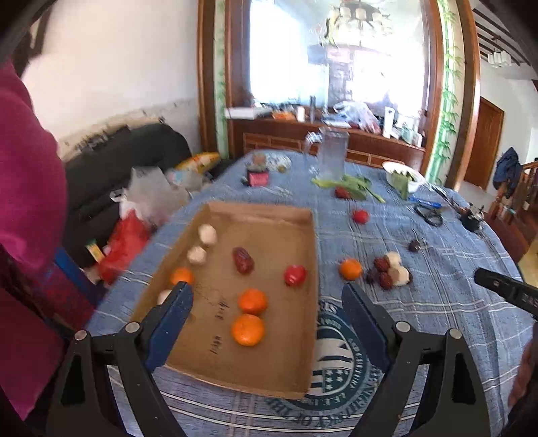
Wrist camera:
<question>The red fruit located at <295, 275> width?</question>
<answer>About 1.2 inches.</answer>
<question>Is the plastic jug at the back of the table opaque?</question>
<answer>No, it's see-through.</answer>
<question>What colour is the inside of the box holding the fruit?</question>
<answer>It's brown.</answer>
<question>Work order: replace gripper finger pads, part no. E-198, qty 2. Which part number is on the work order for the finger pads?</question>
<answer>The part number is E-198.</answer>
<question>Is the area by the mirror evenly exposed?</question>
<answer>No, the mirror has a blown-out glare.</answer>
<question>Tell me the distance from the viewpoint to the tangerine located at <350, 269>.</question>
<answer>About 10.8 inches.</answer>
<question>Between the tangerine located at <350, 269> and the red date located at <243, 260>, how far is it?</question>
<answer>About 6.0 inches.</answer>
